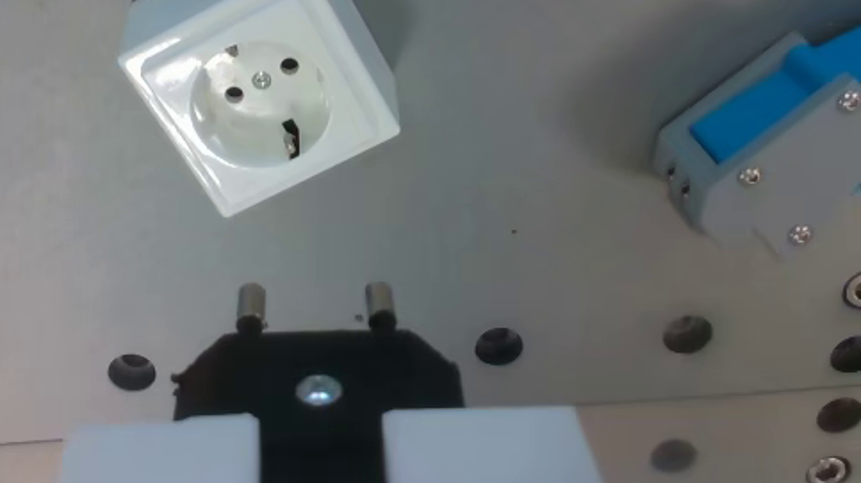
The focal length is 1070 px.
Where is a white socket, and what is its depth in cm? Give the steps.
Position in the image: (252, 57)
Opposite edges: (161, 124), (358, 17)
Apparent span = sqrt((358 - 161)**2 + (124 - 17)**2) = 224 px
Physical span ~ 6.7 cm
Distance = focal length * physical span / apparent span = 1070 * 6.7 / 224 = 32.0 cm
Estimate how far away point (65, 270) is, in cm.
39.0
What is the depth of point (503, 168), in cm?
37.4
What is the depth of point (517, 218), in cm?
38.4
